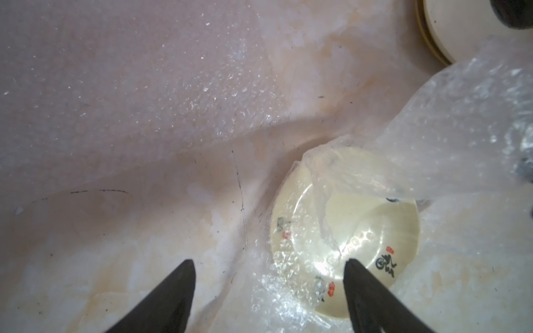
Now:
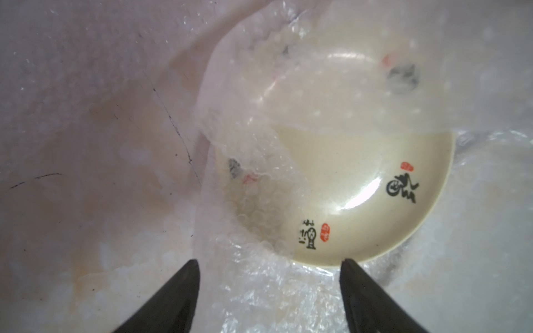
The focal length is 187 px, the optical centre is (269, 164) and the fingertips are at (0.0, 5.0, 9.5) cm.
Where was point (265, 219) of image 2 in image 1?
[289, 269]
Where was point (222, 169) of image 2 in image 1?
[273, 222]
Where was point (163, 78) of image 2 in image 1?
[241, 146]
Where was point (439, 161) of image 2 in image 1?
[409, 251]
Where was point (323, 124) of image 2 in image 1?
[342, 209]
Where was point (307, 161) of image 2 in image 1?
[328, 232]
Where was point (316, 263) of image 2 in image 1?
[323, 312]
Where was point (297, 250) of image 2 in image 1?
[310, 299]
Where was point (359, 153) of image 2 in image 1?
[361, 234]
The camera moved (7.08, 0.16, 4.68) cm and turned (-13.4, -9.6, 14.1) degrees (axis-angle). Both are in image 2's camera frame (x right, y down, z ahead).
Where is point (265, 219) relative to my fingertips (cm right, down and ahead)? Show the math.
Same point in image 1: (289, 269)
Lens distortion: small
Corrected for the turn = (289, 269) rotated by (13.4, 9.6, -14.1) degrees = (337, 210)
Disparity in x = 337 − 265 = 72 px
Pixels from centre = 337 − 269 = 68 px
Depth = (focal length × move right − pixels from centre × move ahead) / disparity = (187 × 7.08 − 68 × 4.68) / 72 = (1323.96 − 318.24) / 72 = 1005.72 / 72 = 14.0 cm
Right of the camera ≈ -0.3 cm
Down from the camera ≈ 3.8 cm
From the fingertips = (right, down, depth) − fingertips = (-0.3, 3.8, 14.0) − (0.0, 5.0, 9.5) = (-0.3, -1.2, 4.5) cm
Between the fingers? no
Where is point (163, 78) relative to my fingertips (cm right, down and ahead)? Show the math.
Same point in image 1: (241, 146)
Lens distortion: small
Corrected for the turn = (241, 146) rotated by (13.4, 9.6, -14.1) degrees = (263, 105)
Disparity in x = 263 − 163 = 100 px
Pixels from centre = 263 − 269 = -6 px
Depth = (focal length × move right − pixels from centre × move ahead) / disparity = (187 × 7.08 − (-6) × 4.68) / 100 = (1323.96 − (-28.08)) / 100 = 1352.04 / 100 = 13.5 cm
Right of the camera ≈ -7.6 cm
Down from the camera ≈ -5.8 cm
From the fingertips = (right, down, depth) − fingertips = (-7.6, -5.8, 13.5) − (0.0, 5.0, 9.5) = (-7.6, -10.8, 4.0) cm
Between the fingers? no
